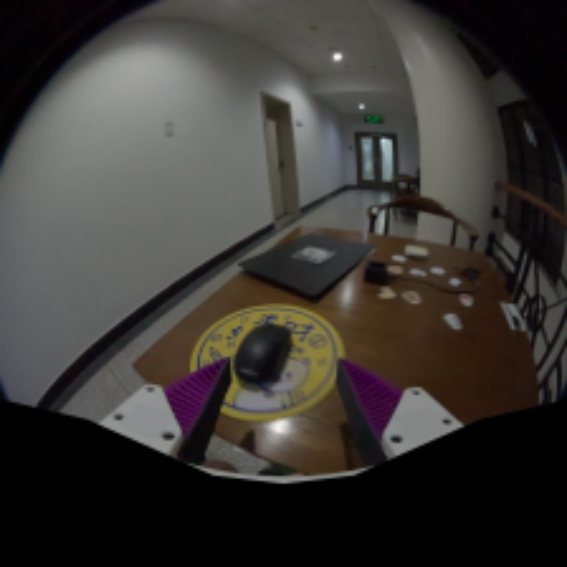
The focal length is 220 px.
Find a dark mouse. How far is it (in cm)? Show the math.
Position in the image: (261, 353)
Opposite edges: (236, 353), (287, 353)
Apparent span = 287 − 236 = 51 px
Actual span ≈ 6.5 cm
Depth = focal length × actual span / apparent span = 220 × 6.5 / 51 = 28.0 cm
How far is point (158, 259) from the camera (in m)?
1.663
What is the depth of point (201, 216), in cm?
197.7
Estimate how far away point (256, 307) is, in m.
0.405
